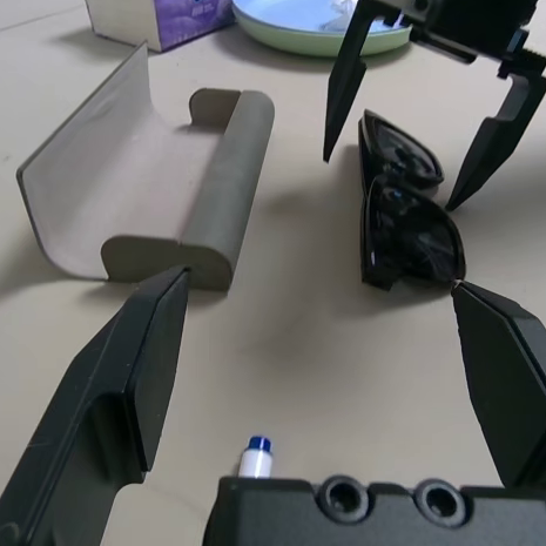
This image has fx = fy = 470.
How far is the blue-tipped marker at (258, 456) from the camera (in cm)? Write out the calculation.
Actual size ≈ 1.0 cm
Endpoints: (241, 456), (271, 456)
Size in pixels = 271 − 241 = 30 px
Distance = focal length × actual size / size in pixels = 470 × 1.0 / 30 = 15.7 cm
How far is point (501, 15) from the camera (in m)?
0.212
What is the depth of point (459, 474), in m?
0.158
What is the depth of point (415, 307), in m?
0.208
